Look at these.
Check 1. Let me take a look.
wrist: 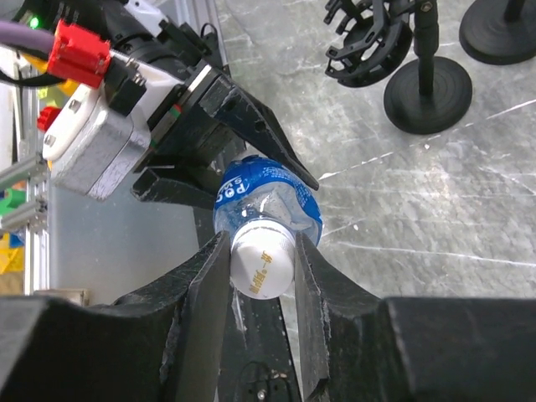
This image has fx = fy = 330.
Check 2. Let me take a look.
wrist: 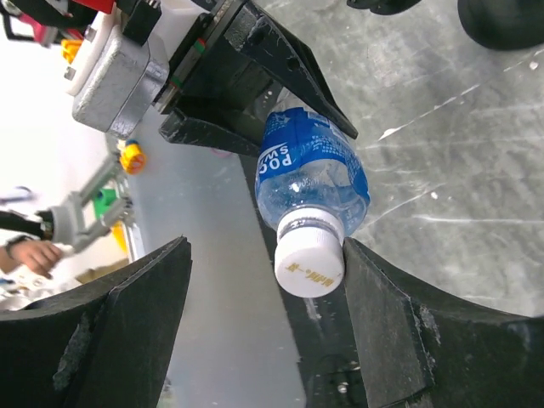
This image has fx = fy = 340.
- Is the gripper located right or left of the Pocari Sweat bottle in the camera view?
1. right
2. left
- 2.
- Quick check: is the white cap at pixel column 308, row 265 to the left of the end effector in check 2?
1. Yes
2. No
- 2.
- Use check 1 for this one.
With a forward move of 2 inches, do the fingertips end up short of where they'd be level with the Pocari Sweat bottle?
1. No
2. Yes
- 1.
